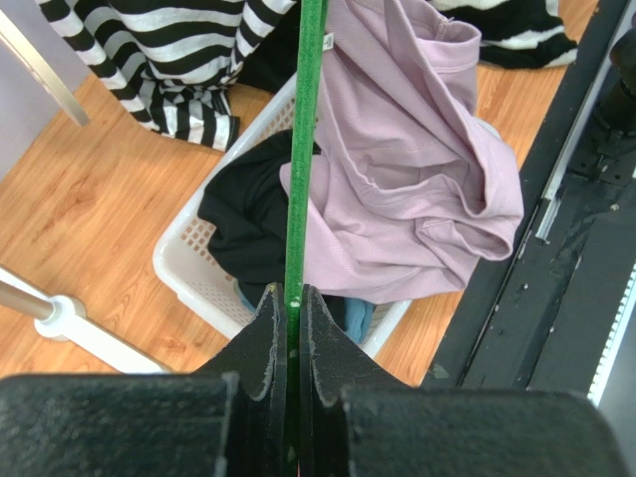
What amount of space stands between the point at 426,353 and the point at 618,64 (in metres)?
0.38

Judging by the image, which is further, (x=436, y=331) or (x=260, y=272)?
(x=436, y=331)

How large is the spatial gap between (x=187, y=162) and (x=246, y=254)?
0.854 ft

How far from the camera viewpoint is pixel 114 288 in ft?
1.89

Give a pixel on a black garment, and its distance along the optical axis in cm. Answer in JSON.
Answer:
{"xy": [250, 214], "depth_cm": 47.4}

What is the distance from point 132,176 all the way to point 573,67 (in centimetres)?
66.4

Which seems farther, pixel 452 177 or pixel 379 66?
pixel 452 177

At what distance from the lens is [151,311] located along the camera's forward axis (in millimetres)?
559

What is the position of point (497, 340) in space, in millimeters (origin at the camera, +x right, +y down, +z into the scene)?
(206, 118, 500)

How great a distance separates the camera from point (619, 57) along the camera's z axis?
482mm

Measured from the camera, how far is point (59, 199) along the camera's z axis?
25.27 inches

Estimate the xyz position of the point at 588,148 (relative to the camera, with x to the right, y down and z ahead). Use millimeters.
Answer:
(347, -116, 567)

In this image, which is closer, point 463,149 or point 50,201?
point 463,149

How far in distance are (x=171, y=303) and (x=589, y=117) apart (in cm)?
60.6

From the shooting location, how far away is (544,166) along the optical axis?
0.58 meters

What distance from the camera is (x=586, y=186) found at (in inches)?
21.81

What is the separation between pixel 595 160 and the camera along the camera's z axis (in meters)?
0.56

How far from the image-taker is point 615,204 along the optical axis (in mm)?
538
